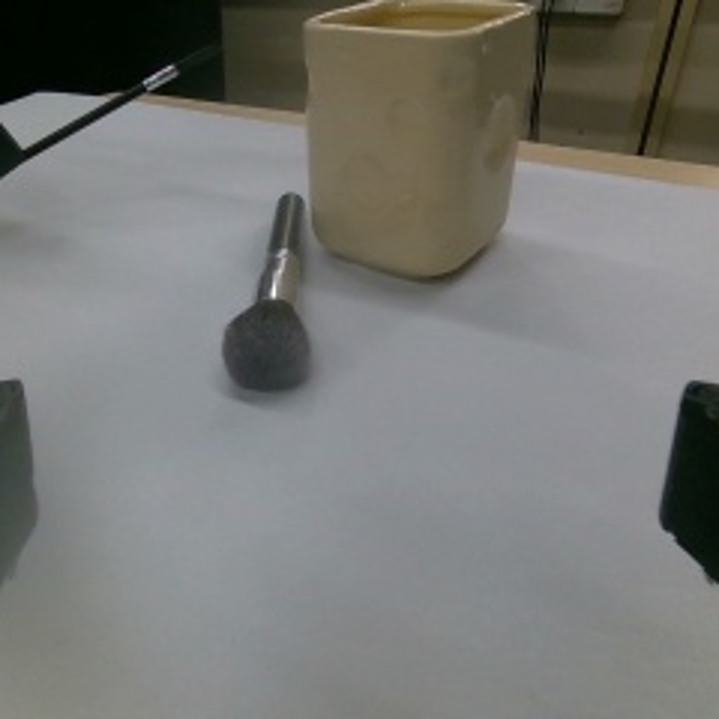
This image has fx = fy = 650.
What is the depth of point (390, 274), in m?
0.316
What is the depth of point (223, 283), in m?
0.319
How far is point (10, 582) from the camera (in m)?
0.186
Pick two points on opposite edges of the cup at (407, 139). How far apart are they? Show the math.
Physical size: about 9.7 cm
Edges: (310, 139), (519, 139)
Apparent size = 519 - 310 = 209 px
